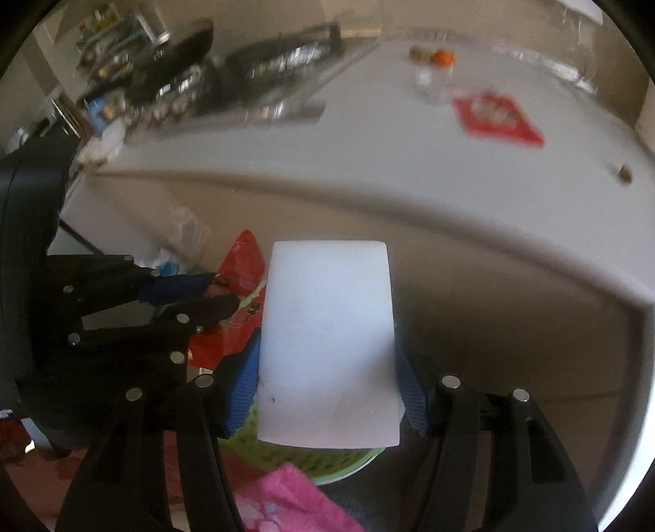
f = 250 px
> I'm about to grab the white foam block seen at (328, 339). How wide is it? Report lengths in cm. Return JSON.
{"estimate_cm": 5.7}
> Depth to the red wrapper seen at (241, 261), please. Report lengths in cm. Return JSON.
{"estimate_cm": 16.8}
